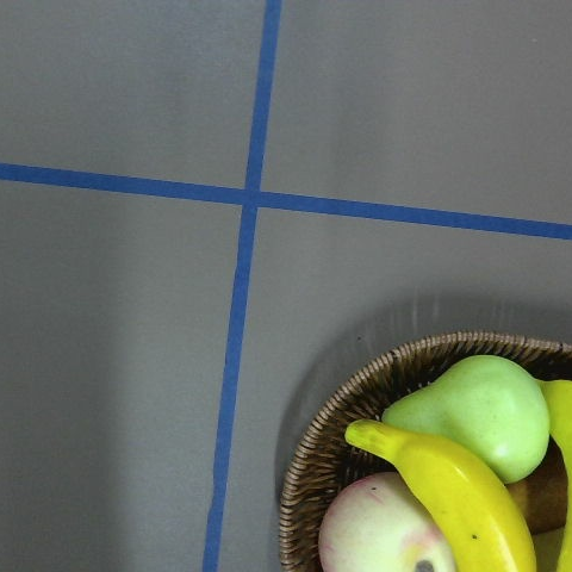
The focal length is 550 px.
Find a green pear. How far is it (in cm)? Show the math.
Position in the image: (476, 405)
Edges: (459, 443), (501, 358)
Apparent size = sqrt((501 - 459)**2 + (443 - 358)**2) = 95 px
Real size ~ 5.5 cm
Distance = focal length * real size / apparent size = 550 * 5.5 / 95 = 31.8 cm
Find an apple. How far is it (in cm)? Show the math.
Position in the image: (378, 532)
Edges: (322, 521), (433, 521)
Apparent size = 433 - 322 = 111 px
Real size ~ 6.3 cm
Distance = focal length * real size / apparent size = 550 * 6.3 / 111 = 31.2 cm
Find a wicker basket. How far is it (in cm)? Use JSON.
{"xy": [319, 453], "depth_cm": 33.1}
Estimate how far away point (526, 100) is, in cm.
36.3
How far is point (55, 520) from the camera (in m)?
0.351
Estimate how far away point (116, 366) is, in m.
0.349
